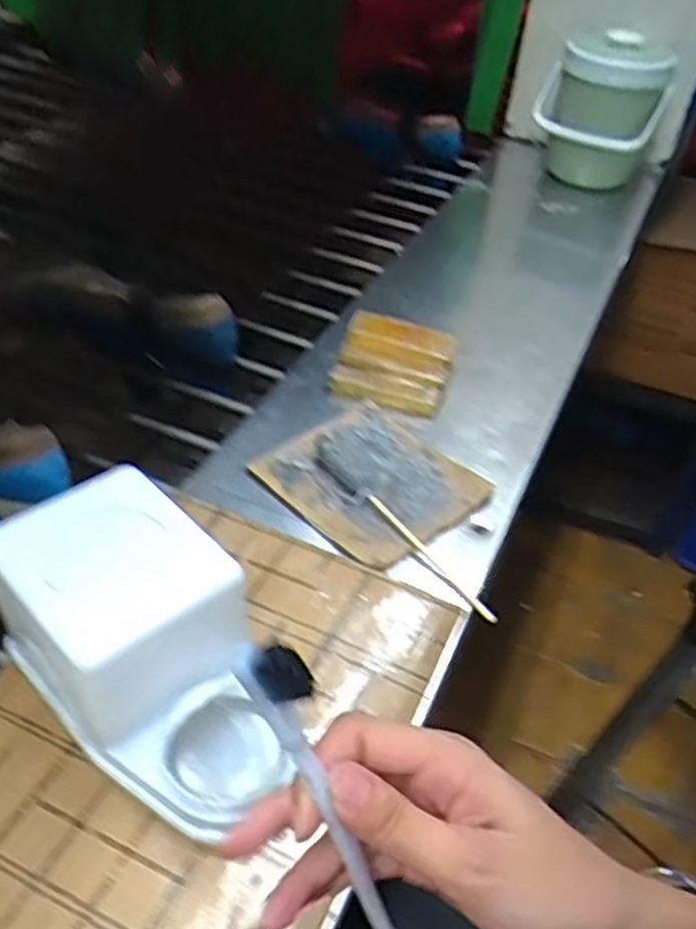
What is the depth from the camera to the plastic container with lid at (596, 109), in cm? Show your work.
Opposite edges: (637, 31), (562, 182)
Physical size across the view ≈ 22.2 cm
Size in the image = √((637 - 562)² + (182 - 31)²) = 169 px
Focal length ≈ 780 px
Depth = focal length × physical size / size in the image = 780 × 22.2 / 169 = 102.5 cm
